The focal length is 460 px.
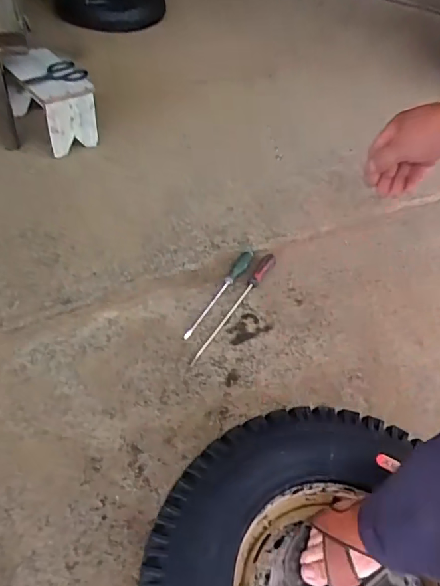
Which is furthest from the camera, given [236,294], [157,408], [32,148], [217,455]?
[32,148]

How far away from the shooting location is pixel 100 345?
103.5 cm

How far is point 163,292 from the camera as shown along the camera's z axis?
3.723 feet

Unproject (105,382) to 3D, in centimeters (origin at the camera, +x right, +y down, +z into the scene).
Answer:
(-23.9, 18.6, 96.6)

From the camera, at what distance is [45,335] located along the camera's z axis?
1038mm

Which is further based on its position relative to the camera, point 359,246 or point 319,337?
point 359,246

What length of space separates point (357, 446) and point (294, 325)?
0.416 m

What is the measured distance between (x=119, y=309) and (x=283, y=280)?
1.386 feet

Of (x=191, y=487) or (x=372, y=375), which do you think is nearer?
(x=191, y=487)

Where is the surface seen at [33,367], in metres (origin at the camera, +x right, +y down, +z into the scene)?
(-0.393, 0.158, 0.977)

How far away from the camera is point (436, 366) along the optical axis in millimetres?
1067

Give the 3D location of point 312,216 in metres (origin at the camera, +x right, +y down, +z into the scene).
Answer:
(0.274, -0.227, 1.369)

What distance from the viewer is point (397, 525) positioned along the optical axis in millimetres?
532

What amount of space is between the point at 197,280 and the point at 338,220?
0.485m

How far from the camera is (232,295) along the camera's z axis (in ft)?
3.780

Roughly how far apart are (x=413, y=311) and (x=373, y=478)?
1.934 feet

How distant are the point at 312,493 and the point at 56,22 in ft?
7.290

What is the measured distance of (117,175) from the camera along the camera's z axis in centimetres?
131.5

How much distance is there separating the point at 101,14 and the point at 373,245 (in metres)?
1.644

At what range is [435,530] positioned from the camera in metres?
0.489

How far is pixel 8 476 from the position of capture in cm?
80.3

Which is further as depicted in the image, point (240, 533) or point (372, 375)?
point (372, 375)

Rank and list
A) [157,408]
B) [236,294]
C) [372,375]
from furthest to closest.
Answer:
1. [236,294]
2. [372,375]
3. [157,408]
